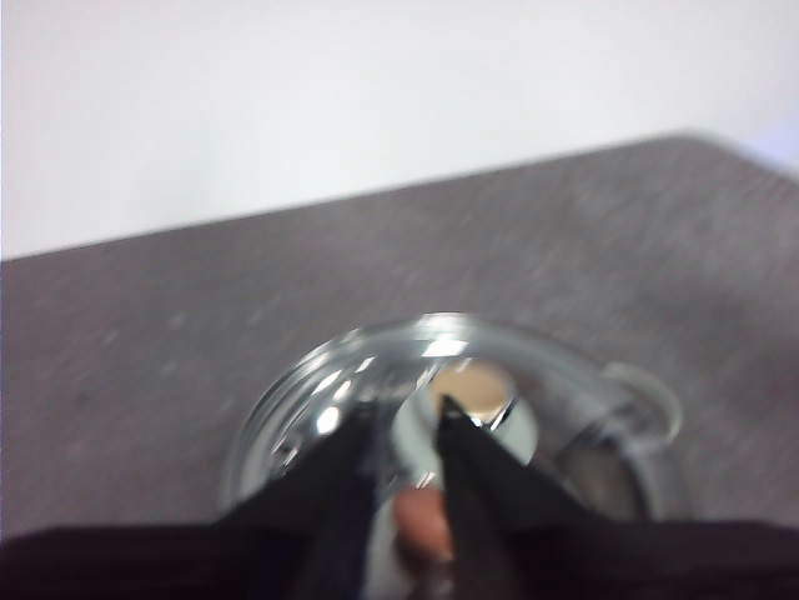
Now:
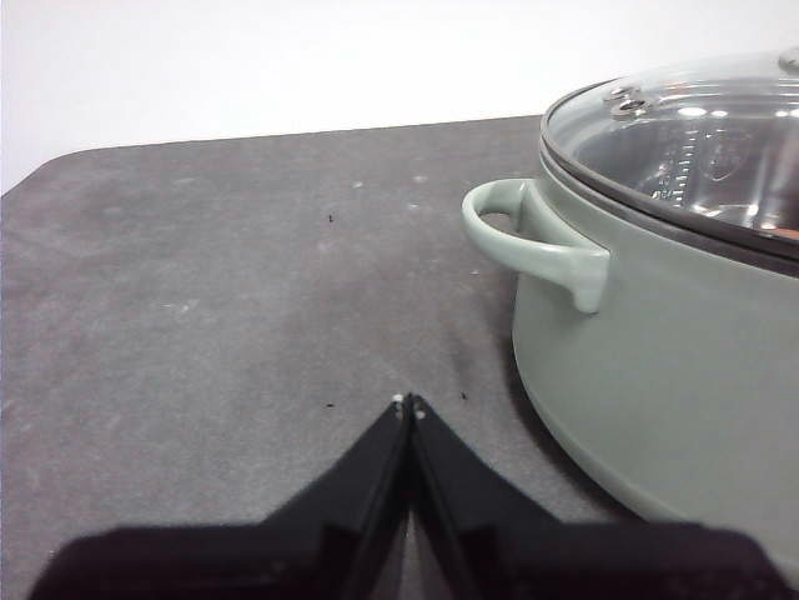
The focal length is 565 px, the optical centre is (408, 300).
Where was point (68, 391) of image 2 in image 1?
out of view
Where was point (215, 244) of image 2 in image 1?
out of view
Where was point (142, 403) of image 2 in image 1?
out of view
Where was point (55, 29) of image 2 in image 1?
out of view
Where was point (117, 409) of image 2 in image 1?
out of view
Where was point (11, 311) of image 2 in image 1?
out of view
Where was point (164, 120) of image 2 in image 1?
out of view
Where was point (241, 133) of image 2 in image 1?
out of view
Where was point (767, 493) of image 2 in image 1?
out of view
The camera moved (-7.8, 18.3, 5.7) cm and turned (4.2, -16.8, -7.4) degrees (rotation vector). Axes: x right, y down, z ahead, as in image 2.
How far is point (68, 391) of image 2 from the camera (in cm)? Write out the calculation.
Same point in image 1: out of view, so can't triangulate
Depth by eye ~ 33.0 cm
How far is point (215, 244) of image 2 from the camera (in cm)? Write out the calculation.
Same point in image 1: out of view, so can't triangulate
Depth by eye ~ 48.4 cm
